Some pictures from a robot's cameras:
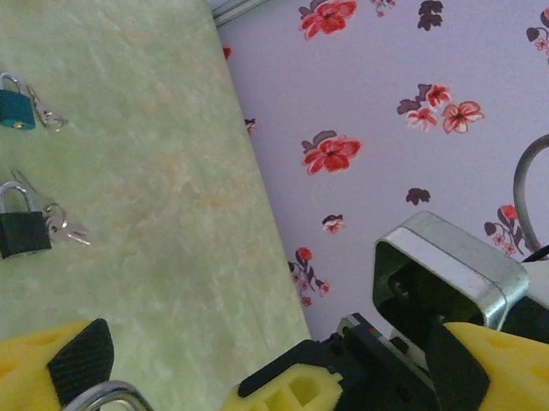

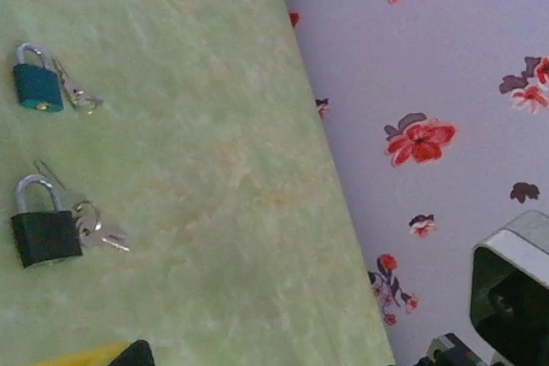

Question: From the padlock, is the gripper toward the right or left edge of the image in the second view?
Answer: Right

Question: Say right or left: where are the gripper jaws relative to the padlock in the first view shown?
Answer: Right

